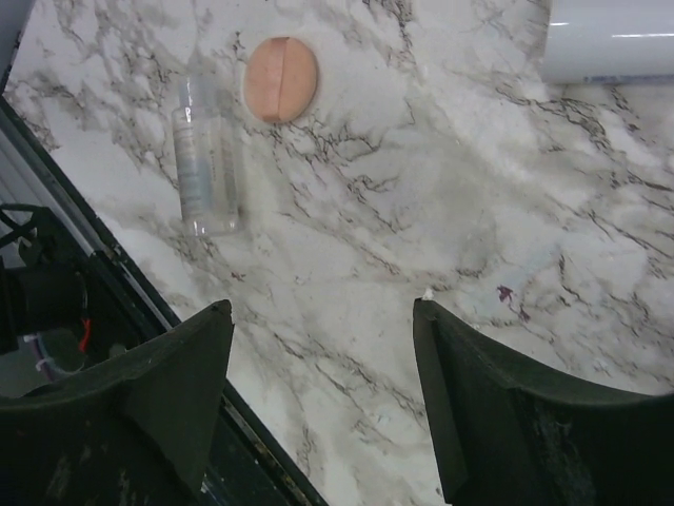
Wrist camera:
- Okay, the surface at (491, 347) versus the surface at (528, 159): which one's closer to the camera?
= surface at (491, 347)
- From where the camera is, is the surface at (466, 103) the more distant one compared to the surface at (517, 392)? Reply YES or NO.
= YES
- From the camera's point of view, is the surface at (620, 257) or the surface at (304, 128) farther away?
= surface at (304, 128)
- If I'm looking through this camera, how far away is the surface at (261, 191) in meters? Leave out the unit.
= 0.314
